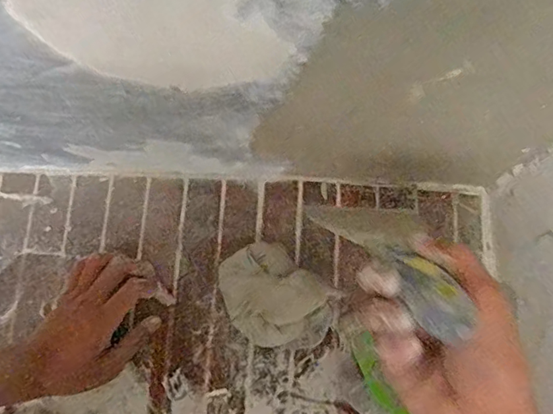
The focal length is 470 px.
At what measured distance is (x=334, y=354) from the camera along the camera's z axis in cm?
45.8

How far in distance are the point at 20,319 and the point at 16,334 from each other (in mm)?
15

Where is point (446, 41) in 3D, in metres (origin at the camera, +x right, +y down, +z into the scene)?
(0.088, -0.086, 0.244)

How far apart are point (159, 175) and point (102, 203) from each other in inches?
2.61

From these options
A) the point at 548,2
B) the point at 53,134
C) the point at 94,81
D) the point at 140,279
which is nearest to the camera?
the point at 548,2

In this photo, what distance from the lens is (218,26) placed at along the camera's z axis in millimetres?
236

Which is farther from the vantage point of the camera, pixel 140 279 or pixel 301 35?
pixel 140 279

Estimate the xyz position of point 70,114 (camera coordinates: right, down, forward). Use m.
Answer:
(-0.150, -0.068, 0.345)

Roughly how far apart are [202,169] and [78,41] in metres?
0.238

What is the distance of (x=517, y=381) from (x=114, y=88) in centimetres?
28.5

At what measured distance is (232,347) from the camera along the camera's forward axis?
0.460m

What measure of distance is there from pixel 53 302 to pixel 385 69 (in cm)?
38.7

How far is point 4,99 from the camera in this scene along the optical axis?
32.3 cm

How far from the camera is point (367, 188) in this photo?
0.496 metres

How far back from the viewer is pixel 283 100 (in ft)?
1.031

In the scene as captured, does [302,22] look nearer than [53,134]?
Yes

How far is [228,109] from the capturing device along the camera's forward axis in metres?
0.333

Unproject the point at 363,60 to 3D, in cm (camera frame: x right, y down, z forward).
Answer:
(4.9, -8.2, 26.6)

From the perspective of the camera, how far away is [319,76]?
0.285m

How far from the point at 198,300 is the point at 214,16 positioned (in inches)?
12.14

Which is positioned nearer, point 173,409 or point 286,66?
point 286,66

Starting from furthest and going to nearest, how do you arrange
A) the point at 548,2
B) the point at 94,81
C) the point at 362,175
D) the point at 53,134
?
the point at 362,175 > the point at 53,134 > the point at 94,81 > the point at 548,2

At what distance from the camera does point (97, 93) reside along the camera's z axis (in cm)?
31.3
